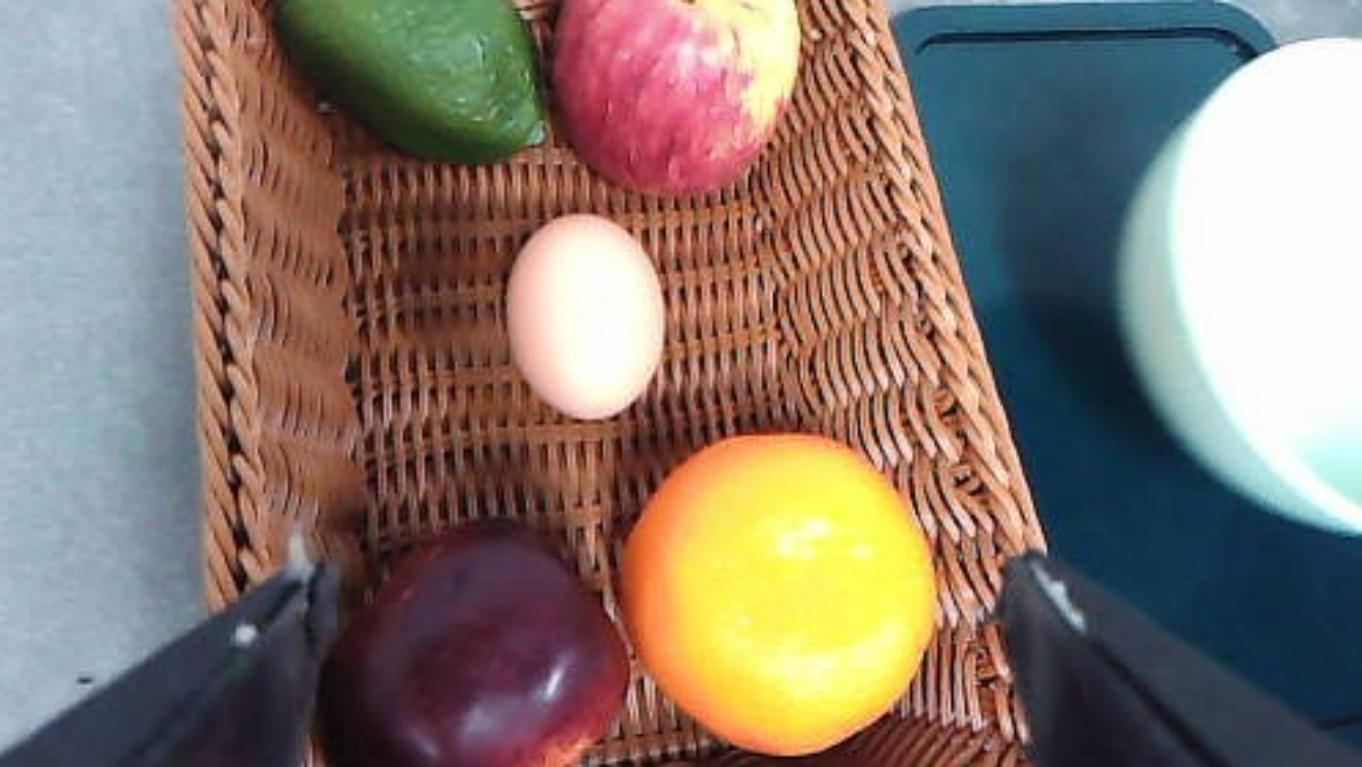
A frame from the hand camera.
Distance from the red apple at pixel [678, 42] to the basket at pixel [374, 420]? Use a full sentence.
The estimated distance from the red apple at pixel [678, 42] to the basket at pixel [374, 420] is 13.2 cm.
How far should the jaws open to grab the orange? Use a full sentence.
Width-wise, the orange comes in at 7.4 cm.
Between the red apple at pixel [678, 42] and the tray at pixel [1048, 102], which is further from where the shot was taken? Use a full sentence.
In this photo, of the tray at pixel [1048, 102] and the red apple at pixel [678, 42], the more distant one is the tray.
